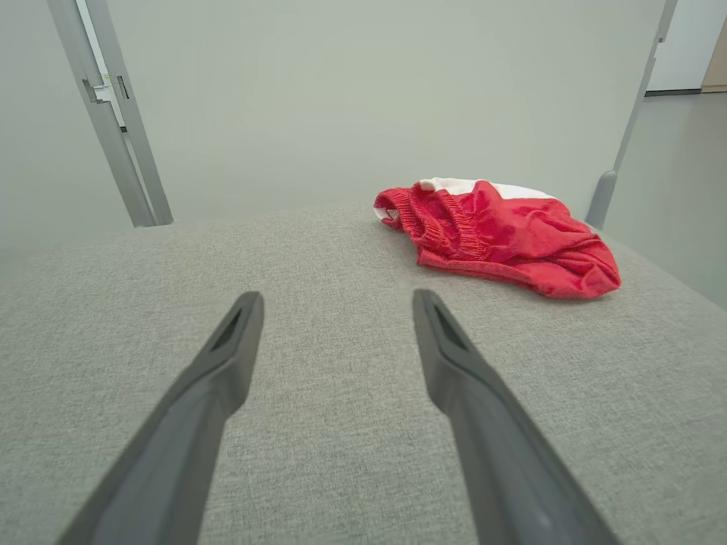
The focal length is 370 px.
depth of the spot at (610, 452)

7.5 inches.

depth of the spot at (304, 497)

6.5 inches.

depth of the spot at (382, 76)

25.8 inches.

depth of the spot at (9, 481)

6.3 inches.

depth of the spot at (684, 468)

7.2 inches.

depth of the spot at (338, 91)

25.6 inches.

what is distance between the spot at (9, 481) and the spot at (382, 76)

27.5 inches.

